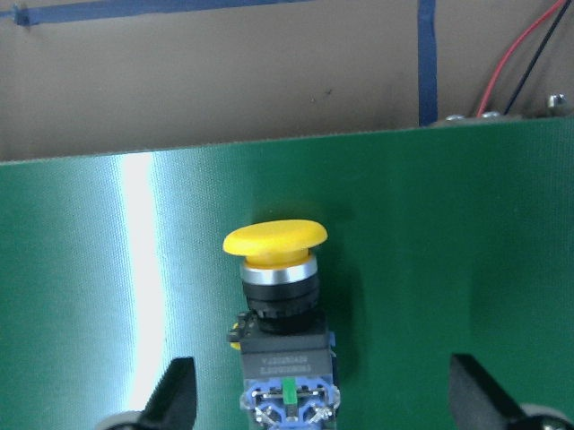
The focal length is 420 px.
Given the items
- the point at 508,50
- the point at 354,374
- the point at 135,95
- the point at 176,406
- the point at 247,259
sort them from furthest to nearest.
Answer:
the point at 135,95, the point at 508,50, the point at 354,374, the point at 247,259, the point at 176,406

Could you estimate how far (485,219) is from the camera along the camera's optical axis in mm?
170

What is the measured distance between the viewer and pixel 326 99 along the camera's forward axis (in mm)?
241

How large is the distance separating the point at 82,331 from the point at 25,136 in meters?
0.141

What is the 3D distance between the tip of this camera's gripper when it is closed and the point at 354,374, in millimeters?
28

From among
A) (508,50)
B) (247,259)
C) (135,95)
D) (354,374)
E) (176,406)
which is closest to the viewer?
(176,406)

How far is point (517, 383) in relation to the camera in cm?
17.5

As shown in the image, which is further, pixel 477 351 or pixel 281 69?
pixel 281 69

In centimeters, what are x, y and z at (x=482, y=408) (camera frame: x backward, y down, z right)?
(-11.9, 5.5, 5.5)

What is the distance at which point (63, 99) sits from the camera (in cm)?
25.4

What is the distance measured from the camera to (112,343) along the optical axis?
189 millimetres

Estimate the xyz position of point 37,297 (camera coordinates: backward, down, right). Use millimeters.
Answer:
(-191, 38, -115)

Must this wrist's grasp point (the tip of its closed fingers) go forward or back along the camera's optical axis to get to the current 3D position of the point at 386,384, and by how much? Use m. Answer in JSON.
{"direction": "forward", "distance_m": 0.019}

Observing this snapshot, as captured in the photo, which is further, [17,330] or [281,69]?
[281,69]

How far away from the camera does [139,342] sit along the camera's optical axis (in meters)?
0.188

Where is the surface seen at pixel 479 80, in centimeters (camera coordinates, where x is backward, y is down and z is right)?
(-23.2, -7.5, 10.6)

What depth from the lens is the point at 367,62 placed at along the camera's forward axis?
0.237 metres

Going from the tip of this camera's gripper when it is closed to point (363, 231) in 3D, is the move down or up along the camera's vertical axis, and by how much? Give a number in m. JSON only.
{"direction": "up", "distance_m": 0.051}

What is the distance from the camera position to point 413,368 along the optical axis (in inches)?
7.00

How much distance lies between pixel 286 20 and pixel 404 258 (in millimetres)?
153

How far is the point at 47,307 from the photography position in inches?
7.50

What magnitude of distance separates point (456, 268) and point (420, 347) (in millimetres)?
37

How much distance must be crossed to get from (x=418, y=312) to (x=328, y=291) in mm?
39

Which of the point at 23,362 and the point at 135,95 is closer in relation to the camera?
the point at 23,362

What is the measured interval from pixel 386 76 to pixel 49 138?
0.206 meters

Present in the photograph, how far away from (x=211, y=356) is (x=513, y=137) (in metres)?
0.156

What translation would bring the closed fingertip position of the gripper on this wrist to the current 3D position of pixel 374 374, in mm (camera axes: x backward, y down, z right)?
(-19, 11, 25)
